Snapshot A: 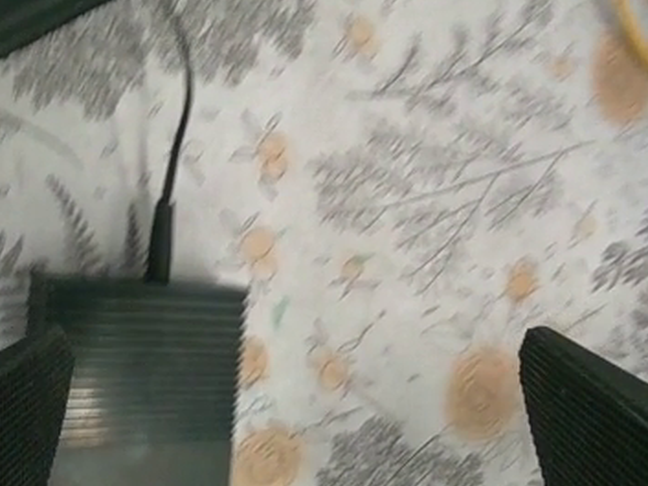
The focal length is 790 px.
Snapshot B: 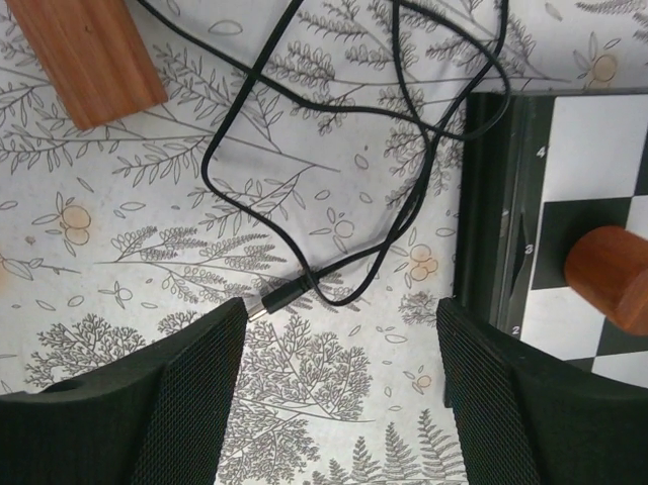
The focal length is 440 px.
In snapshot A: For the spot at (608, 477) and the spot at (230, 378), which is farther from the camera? spot at (230, 378)
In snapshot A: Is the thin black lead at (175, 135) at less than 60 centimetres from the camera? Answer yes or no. yes
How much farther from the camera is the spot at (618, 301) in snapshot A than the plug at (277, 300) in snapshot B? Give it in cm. 20.3
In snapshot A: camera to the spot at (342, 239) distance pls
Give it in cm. 31.1
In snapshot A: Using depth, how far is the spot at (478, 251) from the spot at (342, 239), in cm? 7.0
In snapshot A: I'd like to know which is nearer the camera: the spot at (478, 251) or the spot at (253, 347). spot at (253, 347)
